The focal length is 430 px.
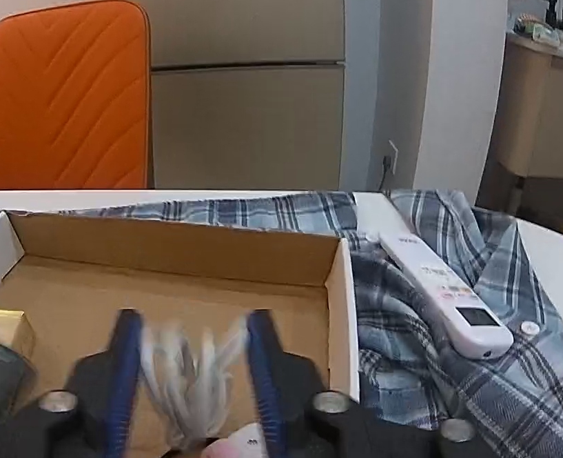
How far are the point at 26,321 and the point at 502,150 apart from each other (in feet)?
4.566

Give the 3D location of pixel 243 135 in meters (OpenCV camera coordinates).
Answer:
(-0.090, -0.229, 1.021)

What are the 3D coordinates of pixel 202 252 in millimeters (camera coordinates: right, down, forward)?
(-51, 15, 269)

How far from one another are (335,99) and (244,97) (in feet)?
0.714

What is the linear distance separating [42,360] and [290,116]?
0.880m

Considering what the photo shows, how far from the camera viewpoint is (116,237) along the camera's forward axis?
0.881 feet

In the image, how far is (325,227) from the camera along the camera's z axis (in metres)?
0.351

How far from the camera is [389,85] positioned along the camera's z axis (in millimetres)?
1354

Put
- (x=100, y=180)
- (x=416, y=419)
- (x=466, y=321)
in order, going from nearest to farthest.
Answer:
1. (x=416, y=419)
2. (x=466, y=321)
3. (x=100, y=180)

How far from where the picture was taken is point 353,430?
73 millimetres

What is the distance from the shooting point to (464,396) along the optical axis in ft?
0.608

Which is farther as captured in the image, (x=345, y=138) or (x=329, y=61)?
(x=345, y=138)

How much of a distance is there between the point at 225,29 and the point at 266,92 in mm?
176

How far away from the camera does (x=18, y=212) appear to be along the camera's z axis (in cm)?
26.5

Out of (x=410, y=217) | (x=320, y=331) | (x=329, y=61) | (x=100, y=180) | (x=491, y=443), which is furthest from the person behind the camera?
(x=329, y=61)

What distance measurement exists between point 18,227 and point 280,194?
0.756ft

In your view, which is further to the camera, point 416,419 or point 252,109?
point 252,109

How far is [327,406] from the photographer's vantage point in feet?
0.260

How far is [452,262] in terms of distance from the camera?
11.99 inches

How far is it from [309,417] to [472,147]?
1241 mm

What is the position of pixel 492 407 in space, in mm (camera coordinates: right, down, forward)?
(106, 84, 173)

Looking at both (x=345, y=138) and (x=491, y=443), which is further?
(x=345, y=138)

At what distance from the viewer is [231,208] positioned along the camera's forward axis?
0.366m
